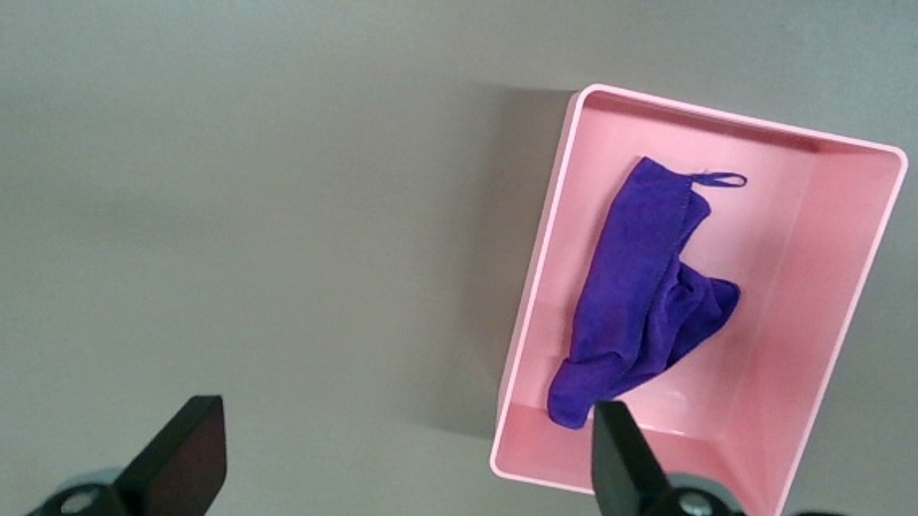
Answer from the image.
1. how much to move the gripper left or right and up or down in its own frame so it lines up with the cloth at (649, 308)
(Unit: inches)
7.2 in to the right, 3.7 in down
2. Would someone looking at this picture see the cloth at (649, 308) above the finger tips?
yes
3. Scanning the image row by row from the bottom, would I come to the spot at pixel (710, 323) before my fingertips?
no
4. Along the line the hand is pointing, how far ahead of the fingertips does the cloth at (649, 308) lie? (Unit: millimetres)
377 mm
